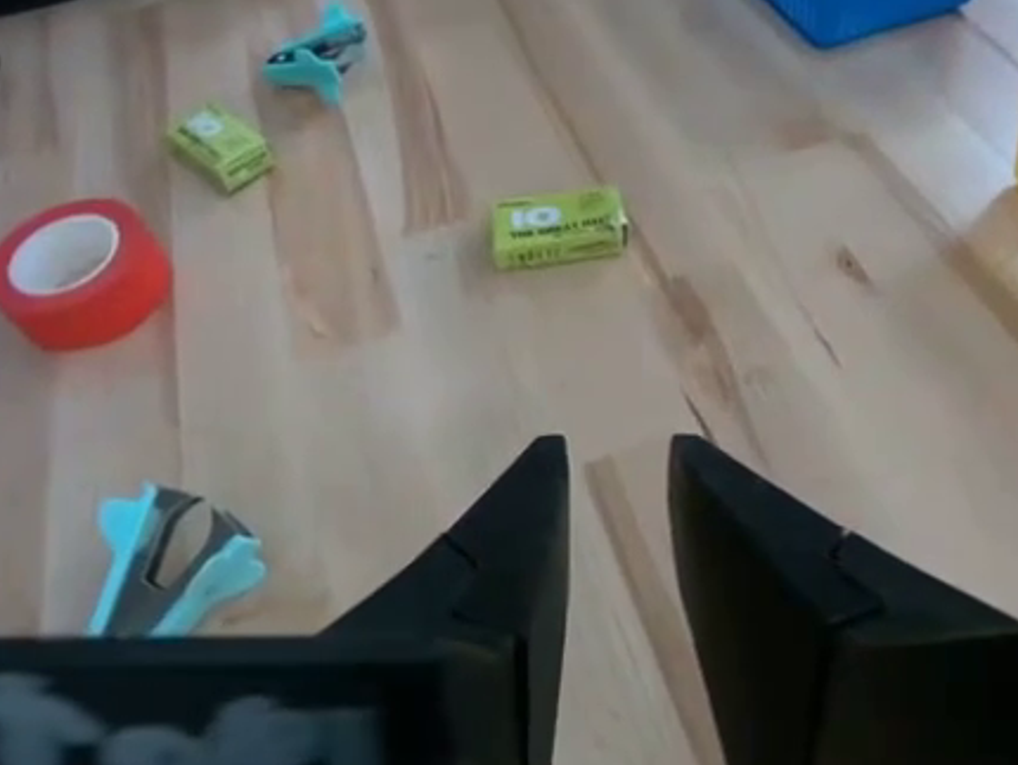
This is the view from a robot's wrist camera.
**Question:** Next, the distance between the small green box near (552, 228) and the red tape roll near (79, 268).
**Answer:** about 193 millimeters

**Question:** Find the true width of the small green box near (552, 228).
**Answer:** about 28 millimeters

**Question:** What is the length of the small green box near (552, 228) at its widest or tallest, whichever is longer?
**Answer:** about 52 millimeters

**Question:** open gripper how much for the red tape roll?
**Answer:** about 60 millimeters

